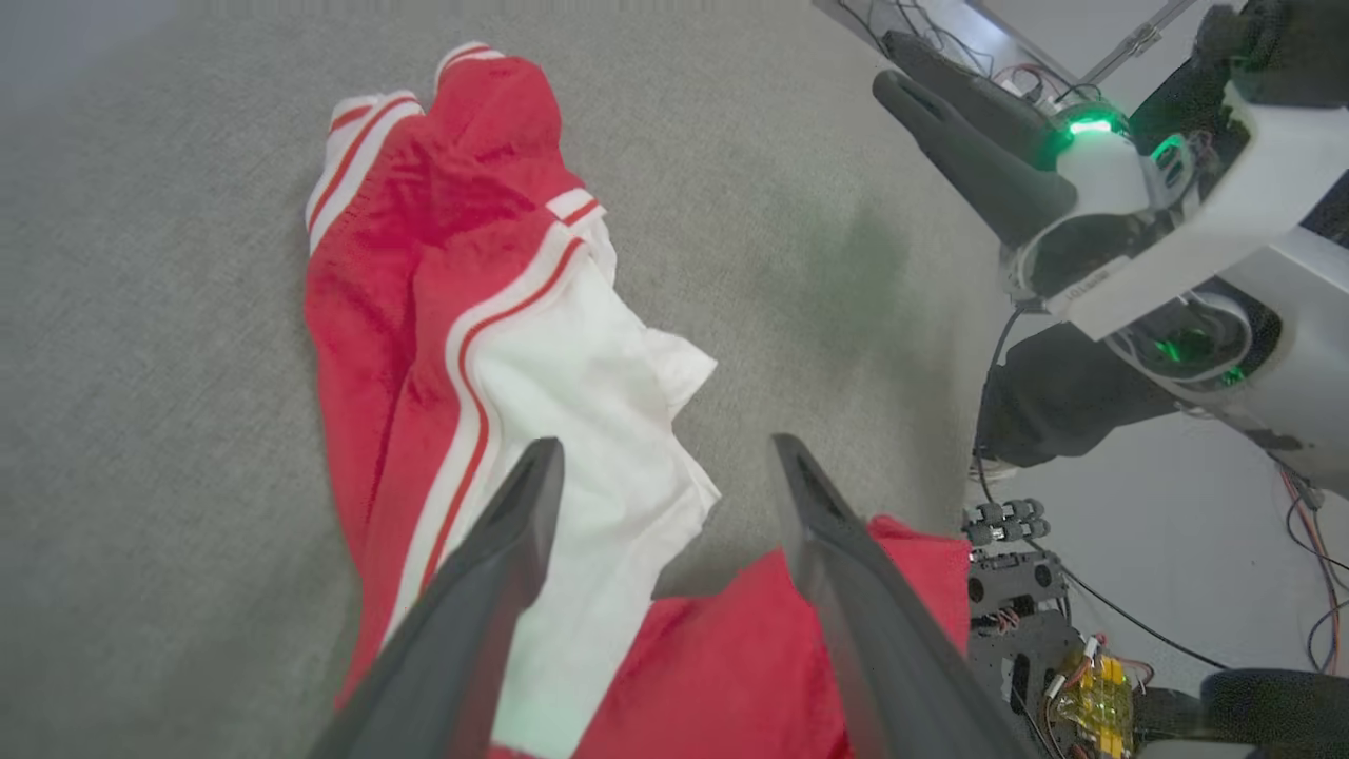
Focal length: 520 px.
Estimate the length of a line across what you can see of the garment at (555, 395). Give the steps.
Physical span ≈ 13.4 cm
Edge pixels: (324, 418), (700, 382)
Apparent span = √((700 - 324)² + (418 - 382)²) = 378 px
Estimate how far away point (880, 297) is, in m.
0.318
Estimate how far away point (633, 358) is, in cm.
17.2
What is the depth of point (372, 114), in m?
0.177
